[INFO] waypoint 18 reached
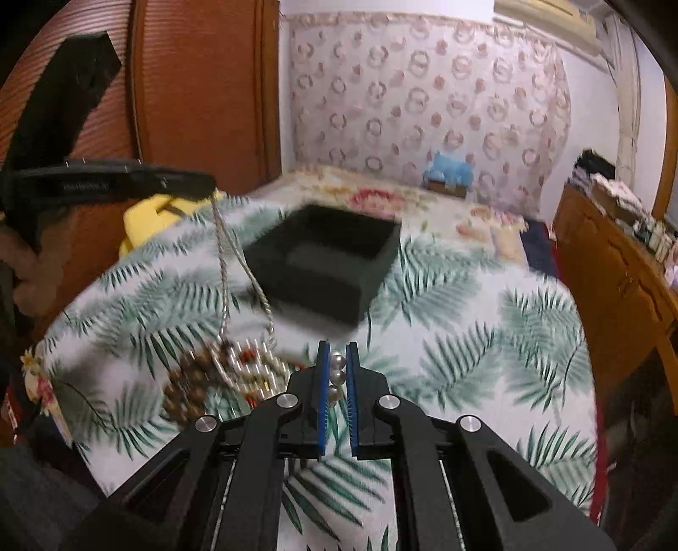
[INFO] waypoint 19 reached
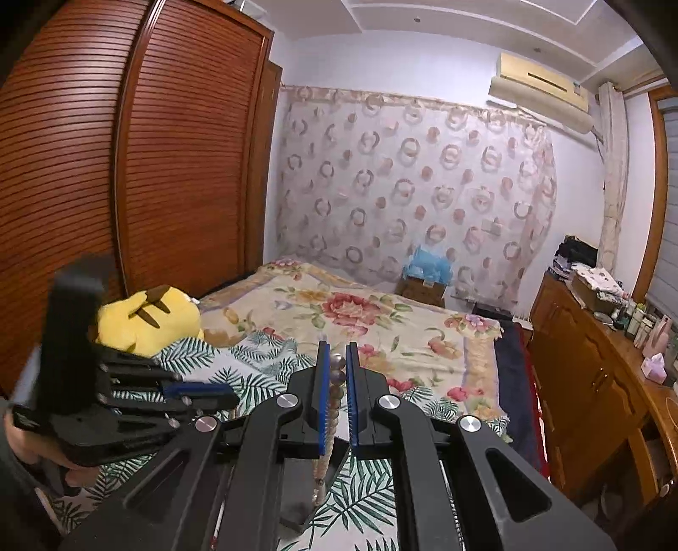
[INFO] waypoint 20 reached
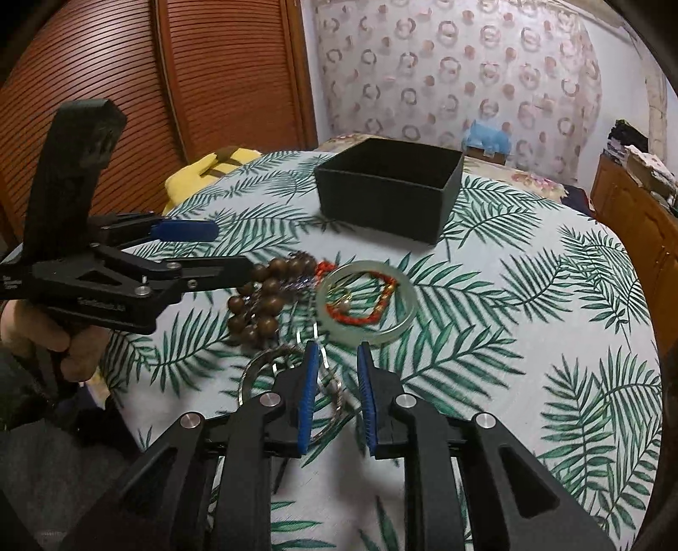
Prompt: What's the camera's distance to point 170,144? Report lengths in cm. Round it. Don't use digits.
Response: seventy-one centimetres

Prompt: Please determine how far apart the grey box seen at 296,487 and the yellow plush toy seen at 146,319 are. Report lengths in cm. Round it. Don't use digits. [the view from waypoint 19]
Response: sixty-five centimetres

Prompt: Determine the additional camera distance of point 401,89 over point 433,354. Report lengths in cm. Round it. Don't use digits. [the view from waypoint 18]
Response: one hundred thirty-two centimetres

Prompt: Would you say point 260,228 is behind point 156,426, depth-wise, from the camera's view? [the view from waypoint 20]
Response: yes

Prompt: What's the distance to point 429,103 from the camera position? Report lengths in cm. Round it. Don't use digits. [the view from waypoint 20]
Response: one hundred fifty-eight centimetres

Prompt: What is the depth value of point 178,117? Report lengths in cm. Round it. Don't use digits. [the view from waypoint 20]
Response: sixty-six centimetres

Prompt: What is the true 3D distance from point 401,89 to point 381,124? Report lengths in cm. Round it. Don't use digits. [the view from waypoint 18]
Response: thirty-five centimetres

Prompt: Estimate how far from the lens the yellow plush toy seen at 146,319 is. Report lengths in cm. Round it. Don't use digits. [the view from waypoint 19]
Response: sixty-two centimetres

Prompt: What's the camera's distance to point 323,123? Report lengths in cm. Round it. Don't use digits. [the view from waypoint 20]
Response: two hundred ten centimetres

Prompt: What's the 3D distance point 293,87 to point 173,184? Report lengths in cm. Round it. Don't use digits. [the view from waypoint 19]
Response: one hundred seventy-one centimetres

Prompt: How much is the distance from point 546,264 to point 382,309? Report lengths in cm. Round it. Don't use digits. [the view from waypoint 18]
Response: one hundred centimetres

